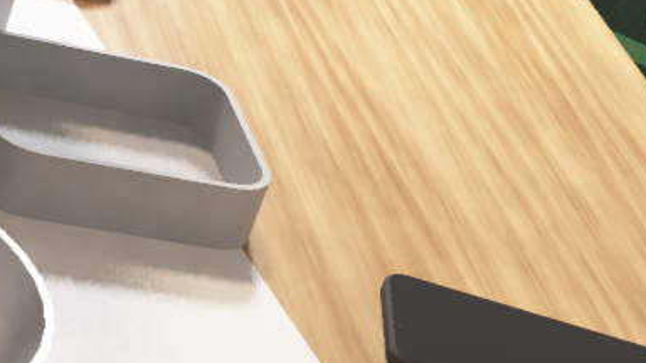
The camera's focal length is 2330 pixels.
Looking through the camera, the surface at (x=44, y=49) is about 1038 millimetres away.
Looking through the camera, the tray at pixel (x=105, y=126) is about 1045 millimetres away.
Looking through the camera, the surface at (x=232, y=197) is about 976 millimetres away.
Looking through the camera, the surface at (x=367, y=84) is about 1200 millimetres away.
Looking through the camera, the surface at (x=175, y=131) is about 1066 millimetres away.
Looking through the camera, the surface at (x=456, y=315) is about 992 millimetres away.
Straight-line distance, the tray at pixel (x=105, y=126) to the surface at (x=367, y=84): 197 millimetres.
